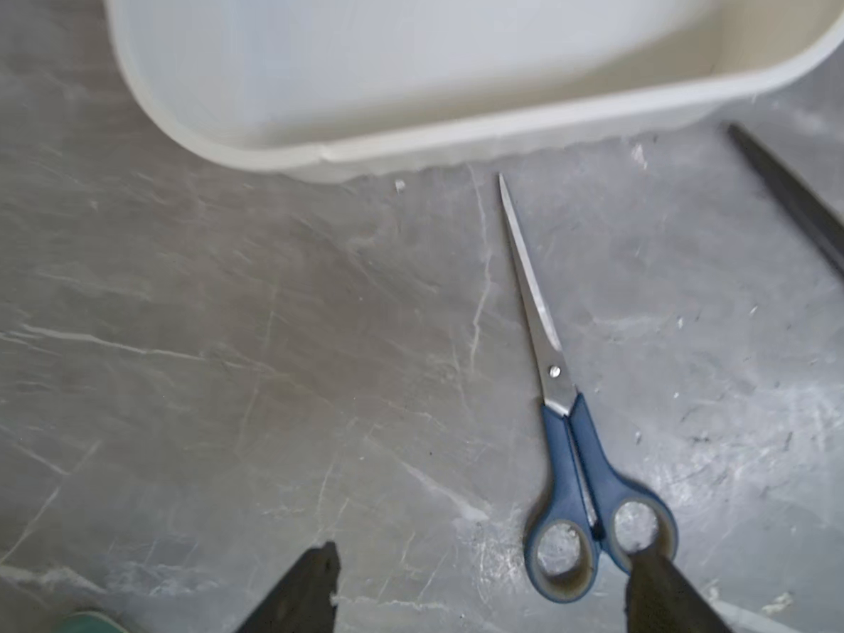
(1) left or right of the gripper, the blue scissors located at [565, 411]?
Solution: For the blue scissors located at [565, 411], it's right.
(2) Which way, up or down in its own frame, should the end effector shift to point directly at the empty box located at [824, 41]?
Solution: Shift up.
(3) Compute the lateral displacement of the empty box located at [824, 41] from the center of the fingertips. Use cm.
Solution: 10.8 cm right.
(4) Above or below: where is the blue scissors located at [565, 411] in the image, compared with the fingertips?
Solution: In the image, the blue scissors located at [565, 411] is above the fingertips.
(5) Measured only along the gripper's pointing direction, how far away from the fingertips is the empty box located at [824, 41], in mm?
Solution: 104 mm along the approach axis.
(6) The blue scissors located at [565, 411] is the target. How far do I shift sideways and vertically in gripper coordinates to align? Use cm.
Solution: Move 4.0 cm right and 4.4 cm down.
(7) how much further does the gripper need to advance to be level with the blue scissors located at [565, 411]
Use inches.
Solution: 4.1 in in the pointing direction.
